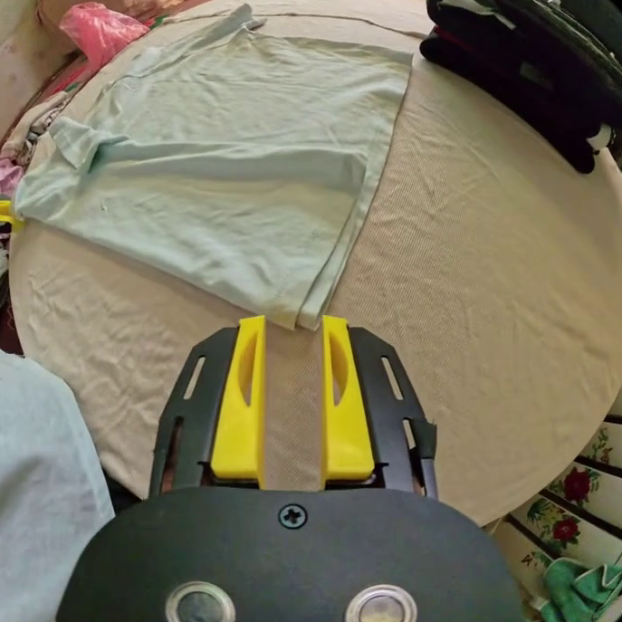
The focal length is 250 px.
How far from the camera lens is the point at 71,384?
0.188 meters

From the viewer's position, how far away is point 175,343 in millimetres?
189

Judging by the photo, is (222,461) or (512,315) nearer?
(222,461)

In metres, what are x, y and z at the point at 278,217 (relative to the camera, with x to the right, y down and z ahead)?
(-0.025, -0.076, 0.198)

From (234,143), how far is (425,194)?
7.45 inches

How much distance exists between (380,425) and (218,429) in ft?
0.155

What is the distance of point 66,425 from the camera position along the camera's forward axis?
0.160m

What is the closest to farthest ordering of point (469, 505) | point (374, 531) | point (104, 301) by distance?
1. point (374, 531)
2. point (469, 505)
3. point (104, 301)

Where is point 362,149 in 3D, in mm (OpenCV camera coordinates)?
(51, -150, 211)

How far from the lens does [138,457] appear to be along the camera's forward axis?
174 millimetres

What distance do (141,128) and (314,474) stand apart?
434 mm

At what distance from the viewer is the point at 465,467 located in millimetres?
166

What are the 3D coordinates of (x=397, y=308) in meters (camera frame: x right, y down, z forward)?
(0.066, -0.002, 0.190)

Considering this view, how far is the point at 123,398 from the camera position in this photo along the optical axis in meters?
0.184

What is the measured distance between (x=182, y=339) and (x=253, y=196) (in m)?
0.134

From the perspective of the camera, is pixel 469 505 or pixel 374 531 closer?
pixel 374 531

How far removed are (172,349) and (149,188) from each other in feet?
0.558

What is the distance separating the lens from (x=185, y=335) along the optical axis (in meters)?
0.190

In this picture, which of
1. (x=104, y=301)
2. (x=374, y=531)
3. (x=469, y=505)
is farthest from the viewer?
(x=104, y=301)

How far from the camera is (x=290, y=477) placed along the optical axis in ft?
0.559

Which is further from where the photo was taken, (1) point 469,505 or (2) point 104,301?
(2) point 104,301

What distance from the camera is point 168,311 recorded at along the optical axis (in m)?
0.194

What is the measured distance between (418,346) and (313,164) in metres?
0.176
